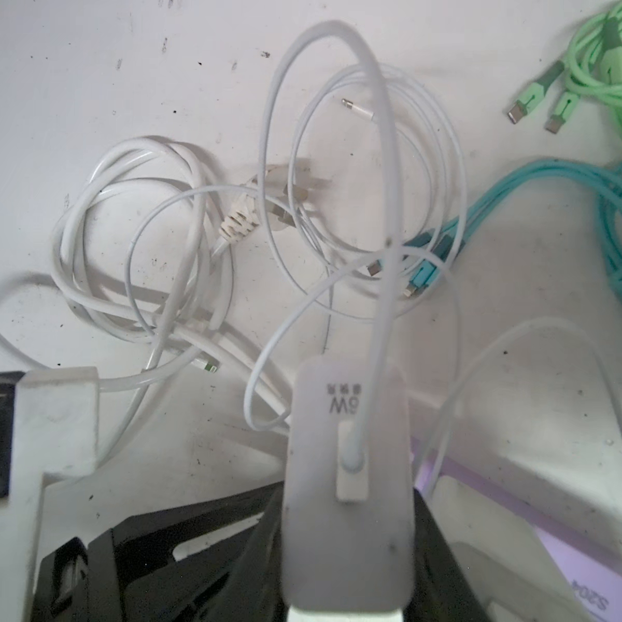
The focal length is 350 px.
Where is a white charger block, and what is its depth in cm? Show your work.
Location: (367, 564)
Edges: (285, 483), (411, 485)
Size in the image = √((411 - 285)² + (485 - 483)²) = 126 px
True size ≈ 2.9 cm
Depth = focal length · true size / size in the image = 350 · 2.9 / 126 = 8.1 cm
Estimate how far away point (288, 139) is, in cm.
23.1
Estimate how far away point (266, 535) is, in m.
0.075
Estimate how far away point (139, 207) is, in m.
0.247
